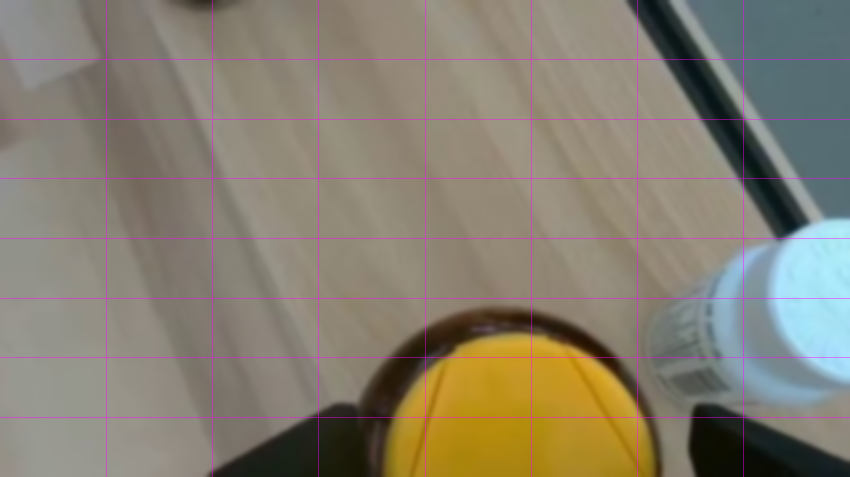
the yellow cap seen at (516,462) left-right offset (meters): left 0.004
